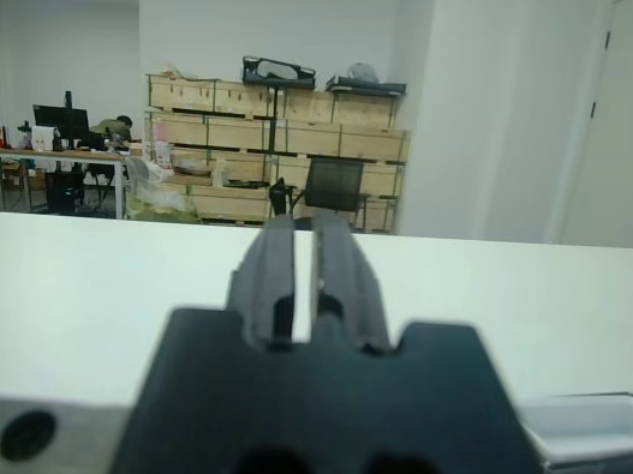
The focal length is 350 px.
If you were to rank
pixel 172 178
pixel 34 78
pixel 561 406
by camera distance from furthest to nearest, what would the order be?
pixel 34 78 > pixel 172 178 > pixel 561 406

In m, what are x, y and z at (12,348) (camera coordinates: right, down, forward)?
(-0.209, 0.077, 0.230)

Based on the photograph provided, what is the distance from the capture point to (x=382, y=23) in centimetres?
302.0

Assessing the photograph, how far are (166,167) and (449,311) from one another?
7.902 feet

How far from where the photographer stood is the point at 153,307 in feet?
1.03

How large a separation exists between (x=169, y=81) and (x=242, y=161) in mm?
704

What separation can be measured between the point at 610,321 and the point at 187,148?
2593 mm

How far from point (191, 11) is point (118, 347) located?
3.29 meters

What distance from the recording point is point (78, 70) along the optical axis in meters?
3.62

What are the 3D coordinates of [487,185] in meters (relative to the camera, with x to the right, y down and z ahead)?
(1.272, -0.384, 2.730)

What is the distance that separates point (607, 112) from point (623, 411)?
3141 mm

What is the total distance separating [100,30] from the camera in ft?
11.80

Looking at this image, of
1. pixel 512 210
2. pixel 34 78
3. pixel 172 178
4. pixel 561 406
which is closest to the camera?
pixel 561 406

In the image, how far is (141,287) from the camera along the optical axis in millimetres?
357

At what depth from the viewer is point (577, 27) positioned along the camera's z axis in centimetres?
259.5

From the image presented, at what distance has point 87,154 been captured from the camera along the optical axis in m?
2.33

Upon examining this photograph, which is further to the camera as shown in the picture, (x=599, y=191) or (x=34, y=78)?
(x=34, y=78)

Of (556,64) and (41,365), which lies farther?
(556,64)

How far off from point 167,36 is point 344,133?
163.1 centimetres

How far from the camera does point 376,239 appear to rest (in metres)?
0.70

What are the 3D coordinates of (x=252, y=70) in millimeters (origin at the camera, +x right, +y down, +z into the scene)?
(-450, -1175, 2522)

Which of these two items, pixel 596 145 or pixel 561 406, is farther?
pixel 596 145

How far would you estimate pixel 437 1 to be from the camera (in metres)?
2.45
